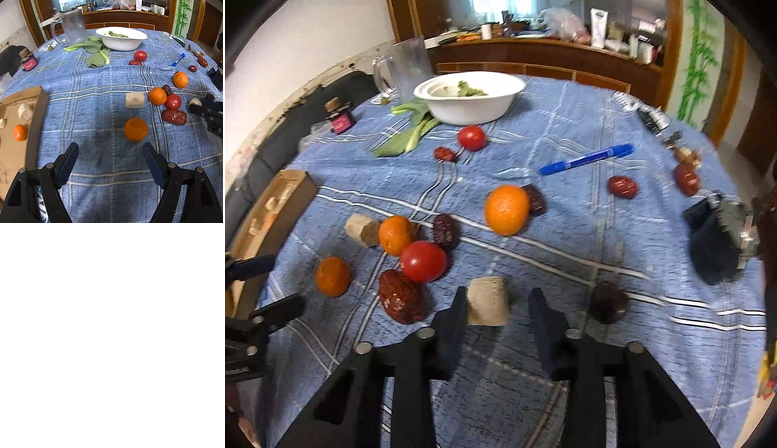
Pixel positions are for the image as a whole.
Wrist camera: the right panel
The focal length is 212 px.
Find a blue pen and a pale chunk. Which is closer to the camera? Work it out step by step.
Blue pen: at (587, 158), depth ≈ 19.8 cm
Pale chunk: at (488, 302), depth ≈ 11.1 cm
Comparison: 11.1 < 19.8
Closer to the camera: pale chunk
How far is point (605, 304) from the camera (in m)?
0.11
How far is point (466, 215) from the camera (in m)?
0.17
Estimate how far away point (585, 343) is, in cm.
6.9
